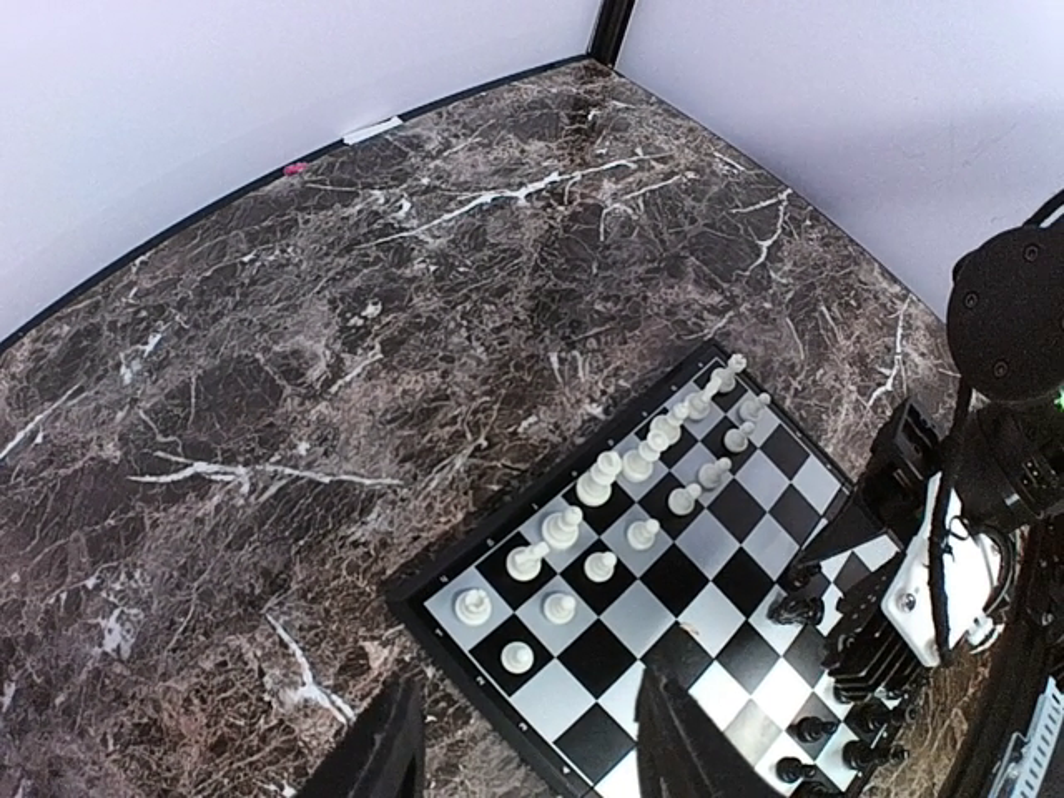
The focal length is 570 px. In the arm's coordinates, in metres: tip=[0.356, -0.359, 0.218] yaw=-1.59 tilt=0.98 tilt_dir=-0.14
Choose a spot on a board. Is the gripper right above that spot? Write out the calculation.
Board: at (685, 602)
Going straight down, the gripper lands at: (457, 712)
Error right in the picture ≈ 0.122 m
Error up in the picture ≈ 0.057 m
Picture right, in the arm's axes = (cos(yaw), sin(yaw)) = (cos(-1.59), sin(-1.59)) = (-0.019, -1.000)
Picture up, in the arm's axes = (-sin(yaw), cos(yaw)) = (1.000, -0.019)
Move = error right × picture right + error up × picture up = 0.122 × (-0.019, -1.000) + 0.057 × (1.000, -0.019) = (0.055, -0.123) m
New position = tip + move = (0.356, -0.359) + (0.055, -0.123) = (0.411, -0.482) m
Length of the move = √(0.055² + (-0.123)²) = 0.135 m
Lined up (within 0.02 m)? 0.135 ≥ 0.02, so no
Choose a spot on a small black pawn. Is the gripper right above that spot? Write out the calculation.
Small black pawn: at (788, 610)
Going straight down, the gripper lands at: (457, 712)
Error right in the picture ≈ 0.186 m
Error up in the picture ≈ 0.047 m
Picture right, in the arm's axes = (cos(yaw), sin(yaw)) = (cos(-1.59), sin(-1.59)) = (-0.019, -1.000)
Picture up, in the arm's axes = (-sin(yaw), cos(yaw)) = (1.000, -0.019)
Move = error right × picture right + error up × picture up = 0.186 × (-0.019, -1.000) + 0.047 × (1.000, -0.019) = (0.043, -0.187) m
New position = tip + move = (0.356, -0.359) + (0.043, -0.187) = (0.399, -0.546) m
Length of the move = √(0.043² + (-0.187)²) = 0.192 m
Lined up (within 0.02 m)? 0.192 ≥ 0.02, so no
